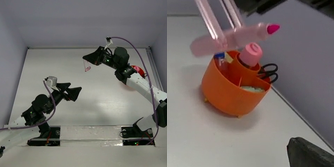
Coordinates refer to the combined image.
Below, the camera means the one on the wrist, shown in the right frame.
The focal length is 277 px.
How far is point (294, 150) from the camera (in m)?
0.142
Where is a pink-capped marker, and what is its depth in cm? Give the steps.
Pixel: (252, 53)
Edge pixels: (244, 63), (259, 46)
Size in pixels = √((259 - 244)² + (63 - 46)²) = 23 px
Physical size ≈ 4.8 cm
Depth = focal length · physical size / size in pixels = 277 · 4.8 / 23 = 57.8 cm
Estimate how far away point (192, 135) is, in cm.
54.8
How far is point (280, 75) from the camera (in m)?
0.862
